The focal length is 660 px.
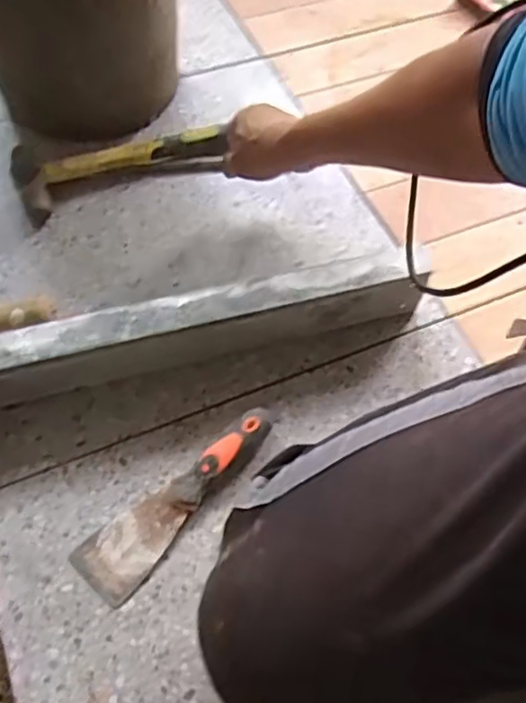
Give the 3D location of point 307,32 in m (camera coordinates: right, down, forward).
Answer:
(0.069, -0.482, 0.996)

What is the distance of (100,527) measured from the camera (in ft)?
1.927

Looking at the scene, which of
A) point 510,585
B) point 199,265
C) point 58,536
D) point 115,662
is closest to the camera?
point 510,585

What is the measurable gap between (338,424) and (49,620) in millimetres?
301

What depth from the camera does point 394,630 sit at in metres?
0.381

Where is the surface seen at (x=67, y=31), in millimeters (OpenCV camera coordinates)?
(-201, -332, 692)

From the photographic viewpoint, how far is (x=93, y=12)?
695mm

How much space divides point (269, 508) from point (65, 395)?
0.889ft

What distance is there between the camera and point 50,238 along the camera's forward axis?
0.773 m

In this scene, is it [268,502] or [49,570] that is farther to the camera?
[49,570]

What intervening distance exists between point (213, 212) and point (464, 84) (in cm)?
43.0

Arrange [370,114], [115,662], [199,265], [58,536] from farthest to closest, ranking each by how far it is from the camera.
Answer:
[199,265], [58,536], [115,662], [370,114]

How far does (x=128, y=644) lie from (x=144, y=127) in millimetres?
627

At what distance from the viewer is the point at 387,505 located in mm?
397

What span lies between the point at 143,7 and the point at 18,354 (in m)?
0.412

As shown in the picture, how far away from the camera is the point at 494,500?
1.181 feet

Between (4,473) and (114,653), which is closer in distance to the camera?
(114,653)

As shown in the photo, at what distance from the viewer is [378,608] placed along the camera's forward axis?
0.381 m

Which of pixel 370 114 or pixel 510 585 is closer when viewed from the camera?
pixel 510 585

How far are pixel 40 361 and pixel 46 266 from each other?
0.626 feet

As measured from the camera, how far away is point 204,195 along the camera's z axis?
804 millimetres

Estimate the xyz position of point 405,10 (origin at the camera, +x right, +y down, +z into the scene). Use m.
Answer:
(0.226, -0.536, 1.028)

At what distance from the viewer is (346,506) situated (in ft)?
1.359
